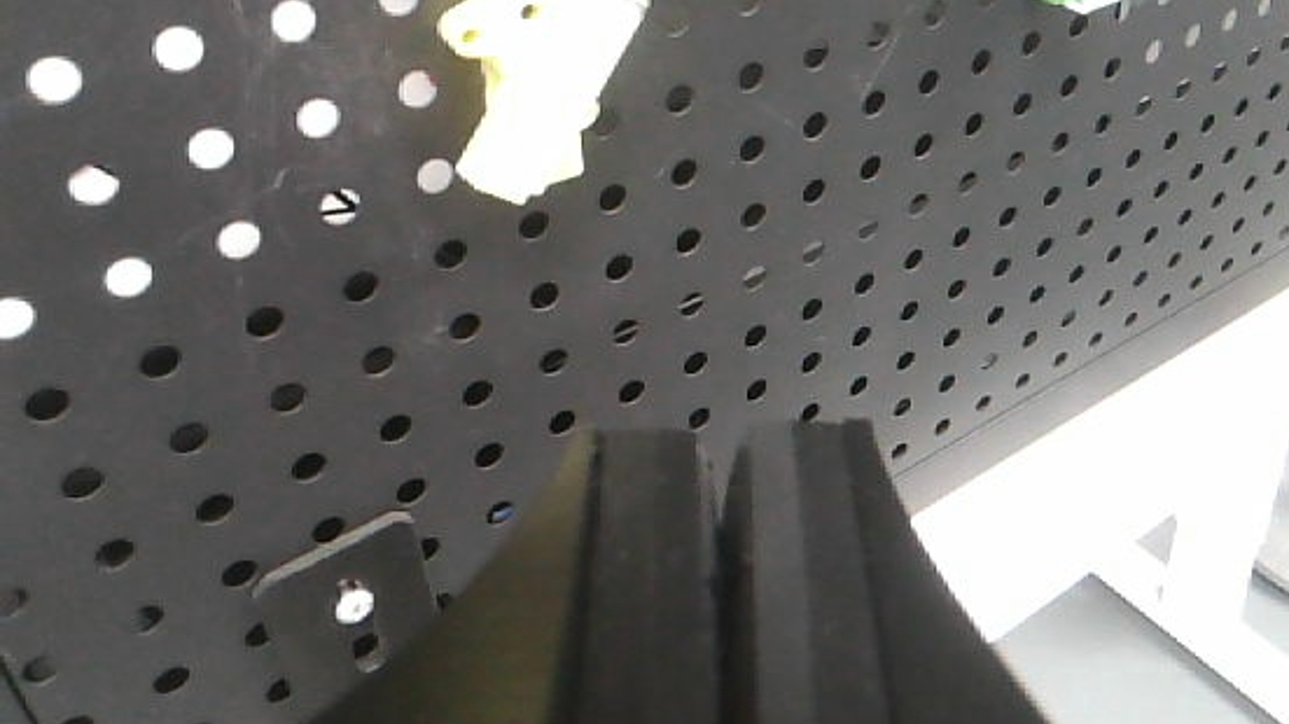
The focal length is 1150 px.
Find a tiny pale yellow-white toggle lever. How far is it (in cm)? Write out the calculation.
Location: (547, 29)
Edge pixels: (446, 42), (597, 103)
Size in pixels = sqrt((597 - 446)^2 + (103 - 42)^2) = 163 px
Real size ≈ 2.6 cm
Depth = focal length * real size / size in pixels = 1150 * 2.6 / 163 = 18.3 cm
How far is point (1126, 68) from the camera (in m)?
0.295
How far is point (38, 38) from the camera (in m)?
0.153
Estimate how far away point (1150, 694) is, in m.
1.285
